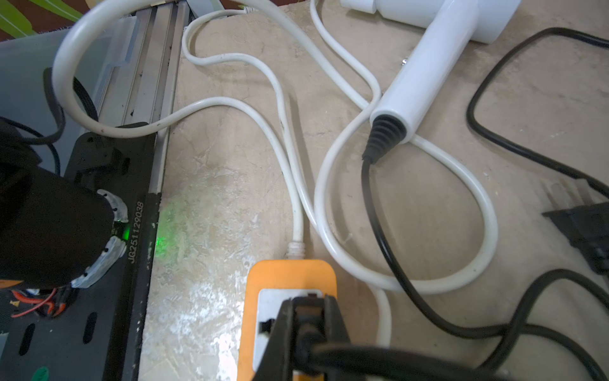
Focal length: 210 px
Operator: Compute the depth of the spot at pixel [522, 208] in camera coordinates. (Unit: inches) Tell me briefly.
Robot: About 5.8 inches.
Operator: Compute the depth of the spot at pixel [301, 273] in camera coordinates. (Unit: inches) Tell me briefly.
Robot: About 4.1 inches.
Operator: Compute the depth of the spot at pixel [190, 49] in camera coordinates. (Unit: inches) Tell me briefly.
Robot: About 9.8 inches.
